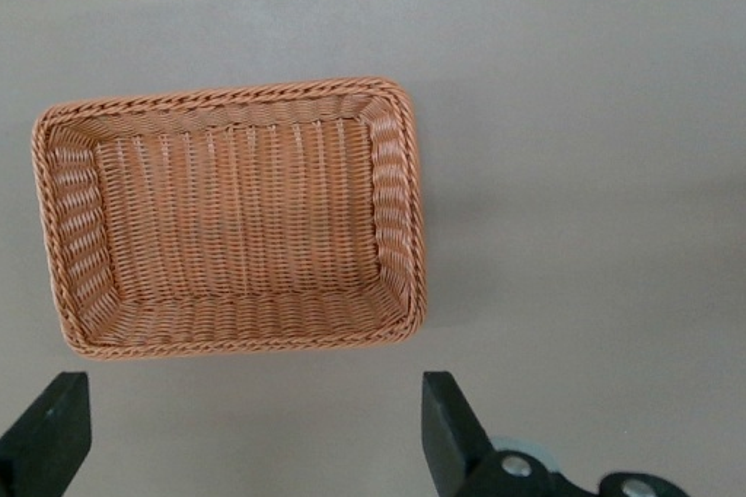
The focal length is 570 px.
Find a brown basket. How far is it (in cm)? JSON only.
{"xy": [245, 219], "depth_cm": 56.6}
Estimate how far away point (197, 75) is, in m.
0.555
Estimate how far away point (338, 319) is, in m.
0.537
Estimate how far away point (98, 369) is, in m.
0.602
